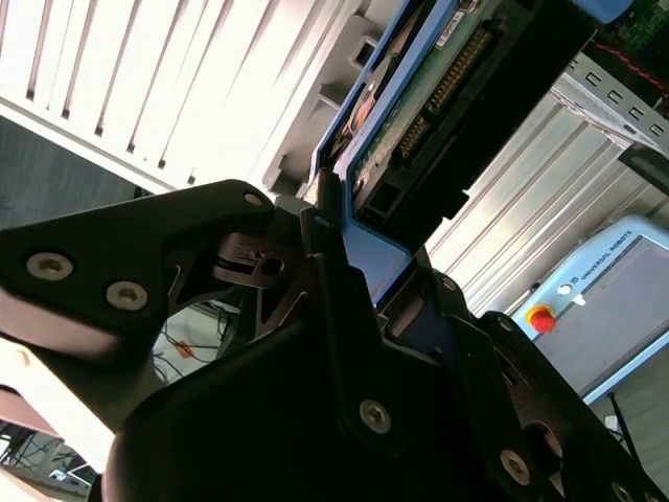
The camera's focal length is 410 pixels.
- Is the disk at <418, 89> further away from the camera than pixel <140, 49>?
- No.
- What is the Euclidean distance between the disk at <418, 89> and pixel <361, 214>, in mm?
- About 43 mm.
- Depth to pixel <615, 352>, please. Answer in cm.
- About 60.4 cm.
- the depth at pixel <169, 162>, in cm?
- About 50.9 cm.
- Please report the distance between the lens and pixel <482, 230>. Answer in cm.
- About 54.1 cm.
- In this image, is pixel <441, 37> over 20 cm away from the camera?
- No.
